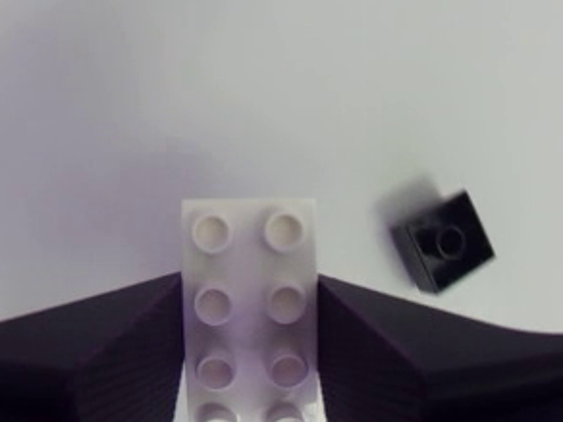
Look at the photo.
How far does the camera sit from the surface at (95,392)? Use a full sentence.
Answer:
Relative to the camera, the surface at (95,392) sits at a depth of 1.9in.
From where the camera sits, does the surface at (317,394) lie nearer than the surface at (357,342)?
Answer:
No
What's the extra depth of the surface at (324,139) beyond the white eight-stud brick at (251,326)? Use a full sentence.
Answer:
From the viewpoint, the surface at (324,139) is farther than the white eight-stud brick at (251,326) by approximately 3.3in.
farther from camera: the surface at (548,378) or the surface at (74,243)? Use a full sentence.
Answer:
Comparing the surface at (74,243) and the surface at (548,378), the more distant object is the surface at (74,243).
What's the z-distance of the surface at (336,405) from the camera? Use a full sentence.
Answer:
The surface at (336,405) sits 3.4in from the camera.
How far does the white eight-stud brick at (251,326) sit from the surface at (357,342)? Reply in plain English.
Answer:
Straight-line distance, the surface at (357,342) to the white eight-stud brick at (251,326): 1.5in.
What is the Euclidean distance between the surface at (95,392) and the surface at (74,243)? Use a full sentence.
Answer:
The surface at (95,392) and the surface at (74,243) are 5.6in apart.
